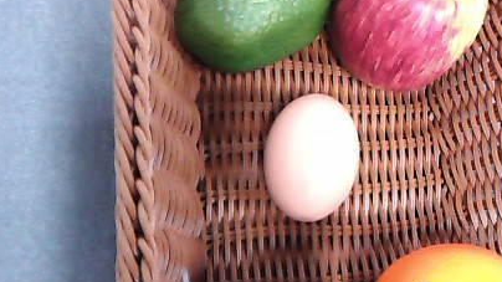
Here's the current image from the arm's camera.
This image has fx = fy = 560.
**With an aperture of 4 inches, is the gripper wide enough for the egg near 311,152? Return a boolean.**
True

**Which horizontal direction does the wicker basket near 465,163 take toward the green fruit near 252,5 in this image, right or left?**
left

**Which way across the photo must the egg near 311,152 be dragged so that it reaches the wicker basket near 465,163? Answer right or left.**
right

**To head to the green fruit near 252,5, should the wicker basket near 465,163 move down or up in the image?**
up

**Getting the egg near 311,152 to the red-yellow apple near 410,9 means moving it which way on screen, right or left?**
right

**With respect to the picture, does the red-yellow apple near 410,9 head down or up to reach the egg near 311,152?**
down

